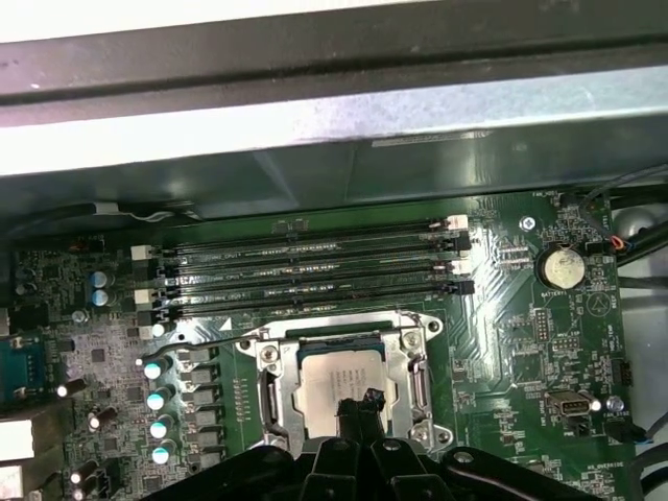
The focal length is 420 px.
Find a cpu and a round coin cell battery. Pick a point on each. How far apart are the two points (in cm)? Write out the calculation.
Cpu: pixel (332, 381), depth ~ 20.0 cm
Round coin cell battery: pixel (561, 267), depth ~ 20.3 cm
Difference across the image ~ 12.6 cm
Depth difference = 20.3 - 20.0 = 0.3 cm
Total distance = sqrt(difference across the image**2 + depth difference**2) = sqrt(12.6**2 + 0.3**2) = 12.6 cm
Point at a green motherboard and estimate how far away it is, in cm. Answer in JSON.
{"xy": [522, 344], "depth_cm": 20.9}
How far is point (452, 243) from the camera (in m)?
0.195
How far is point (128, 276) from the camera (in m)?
0.210
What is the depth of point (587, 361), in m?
0.209
